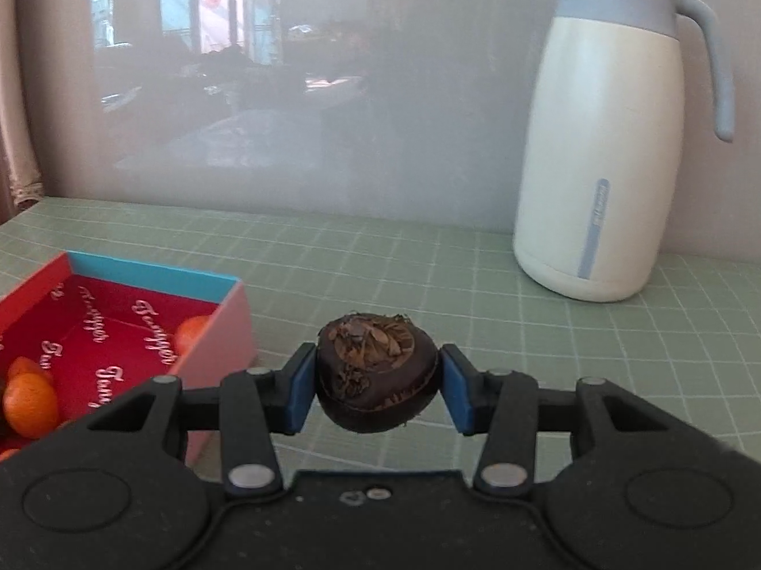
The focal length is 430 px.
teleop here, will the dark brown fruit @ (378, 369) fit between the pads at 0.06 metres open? Yes
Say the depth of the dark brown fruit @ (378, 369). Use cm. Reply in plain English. From where the picture was taken, the dark brown fruit @ (378, 369) is about 10.6 centimetres away.
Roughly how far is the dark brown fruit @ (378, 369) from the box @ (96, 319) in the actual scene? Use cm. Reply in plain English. The box @ (96, 319) lies at a distance from the dark brown fruit @ (378, 369) of about 28.4 centimetres.
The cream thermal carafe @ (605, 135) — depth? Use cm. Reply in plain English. The distance from the camera to the cream thermal carafe @ (605, 135) is 25.5 centimetres.
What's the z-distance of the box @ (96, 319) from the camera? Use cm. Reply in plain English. The camera sees the box @ (96, 319) at a depth of 28.1 centimetres.
